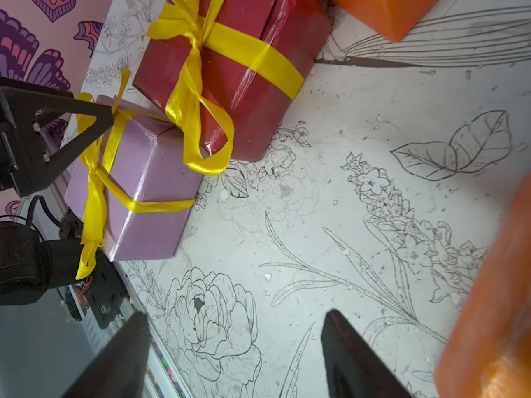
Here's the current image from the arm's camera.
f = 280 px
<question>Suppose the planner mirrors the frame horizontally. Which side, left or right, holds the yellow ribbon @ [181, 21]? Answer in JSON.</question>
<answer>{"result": "right"}</answer>
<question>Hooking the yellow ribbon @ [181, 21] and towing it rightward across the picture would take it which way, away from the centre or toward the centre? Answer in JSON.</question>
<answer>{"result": "toward the centre"}</answer>
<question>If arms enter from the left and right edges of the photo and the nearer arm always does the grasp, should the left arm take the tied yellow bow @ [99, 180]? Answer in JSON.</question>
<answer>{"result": "yes"}</answer>
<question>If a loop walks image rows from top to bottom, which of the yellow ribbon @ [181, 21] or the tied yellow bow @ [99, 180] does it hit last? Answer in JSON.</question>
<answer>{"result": "the tied yellow bow"}</answer>
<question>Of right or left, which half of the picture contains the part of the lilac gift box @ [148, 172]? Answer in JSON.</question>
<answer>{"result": "left"}</answer>
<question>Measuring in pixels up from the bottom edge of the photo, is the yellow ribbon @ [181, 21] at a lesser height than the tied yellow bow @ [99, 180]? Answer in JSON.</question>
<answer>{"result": "no"}</answer>
